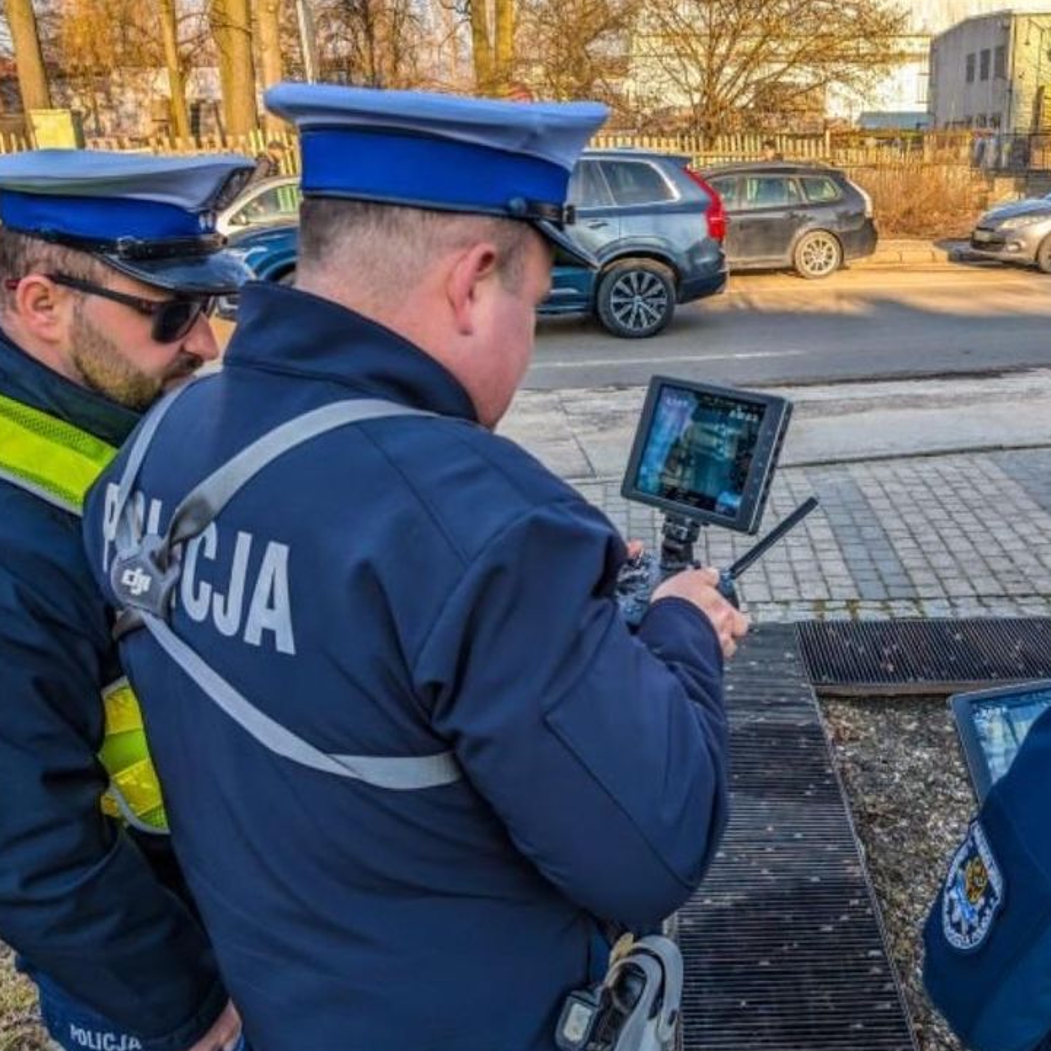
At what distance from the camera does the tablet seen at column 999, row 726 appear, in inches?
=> 58.1 in
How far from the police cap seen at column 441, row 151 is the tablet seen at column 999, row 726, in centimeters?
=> 74.2 cm
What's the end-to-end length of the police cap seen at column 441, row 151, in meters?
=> 0.254 m
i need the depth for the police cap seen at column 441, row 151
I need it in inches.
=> 48.7 in
